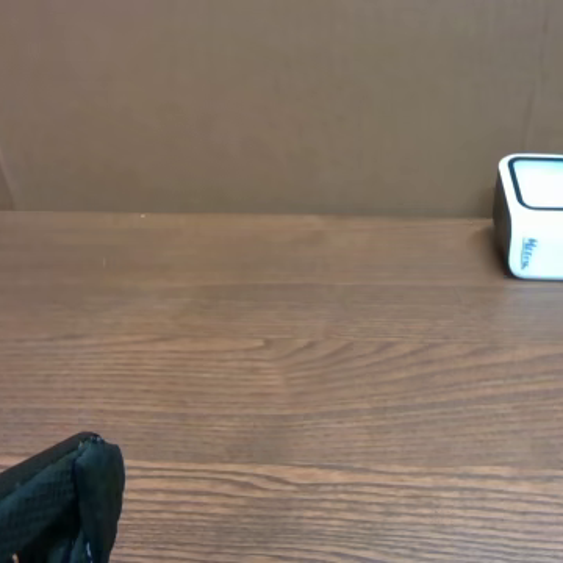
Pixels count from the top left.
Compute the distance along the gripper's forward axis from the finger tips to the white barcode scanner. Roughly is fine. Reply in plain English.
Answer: Depth-wise, along the approach, the white barcode scanner lies in front of the fingers by 0.38 m.
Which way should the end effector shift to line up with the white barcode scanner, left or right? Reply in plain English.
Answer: To center on the white barcode scanner, the arm must translate right.
